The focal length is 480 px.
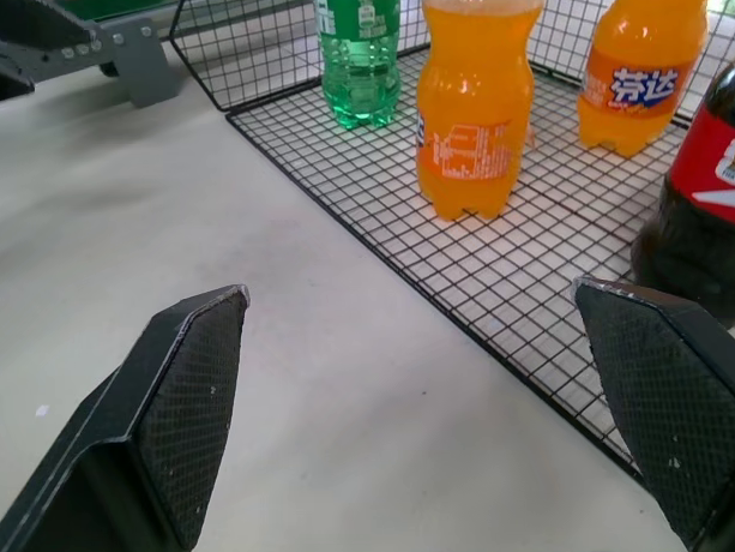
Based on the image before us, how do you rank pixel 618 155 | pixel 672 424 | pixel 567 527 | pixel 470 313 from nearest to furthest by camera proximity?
pixel 672 424 → pixel 567 527 → pixel 470 313 → pixel 618 155

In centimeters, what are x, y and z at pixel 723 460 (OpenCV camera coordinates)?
(4.7, 2.4, 6.1)

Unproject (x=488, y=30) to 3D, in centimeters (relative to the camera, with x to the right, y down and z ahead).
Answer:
(5.5, -11.1, 21.3)

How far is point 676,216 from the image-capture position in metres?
0.20

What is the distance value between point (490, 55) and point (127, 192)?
0.26 meters

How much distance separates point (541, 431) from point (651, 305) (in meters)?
0.13

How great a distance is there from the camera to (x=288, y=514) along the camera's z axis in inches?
6.68

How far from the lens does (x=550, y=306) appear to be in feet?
0.77

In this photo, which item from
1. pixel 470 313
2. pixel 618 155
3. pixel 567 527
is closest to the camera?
pixel 567 527

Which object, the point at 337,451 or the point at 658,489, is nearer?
the point at 658,489

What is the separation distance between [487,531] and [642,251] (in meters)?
0.15

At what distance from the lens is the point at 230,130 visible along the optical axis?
1.287 ft

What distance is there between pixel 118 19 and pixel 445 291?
0.35m

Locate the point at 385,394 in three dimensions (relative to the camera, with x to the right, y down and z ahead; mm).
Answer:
(8, 51, 205)

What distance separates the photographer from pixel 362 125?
386 millimetres

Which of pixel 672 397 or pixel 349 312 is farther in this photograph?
pixel 349 312

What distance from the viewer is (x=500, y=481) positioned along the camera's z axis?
0.571 ft

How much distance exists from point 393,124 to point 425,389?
0.25 m

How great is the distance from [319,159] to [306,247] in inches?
4.00

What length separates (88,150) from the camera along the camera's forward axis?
37.5cm

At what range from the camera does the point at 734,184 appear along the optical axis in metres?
0.17

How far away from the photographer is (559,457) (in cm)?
17.9
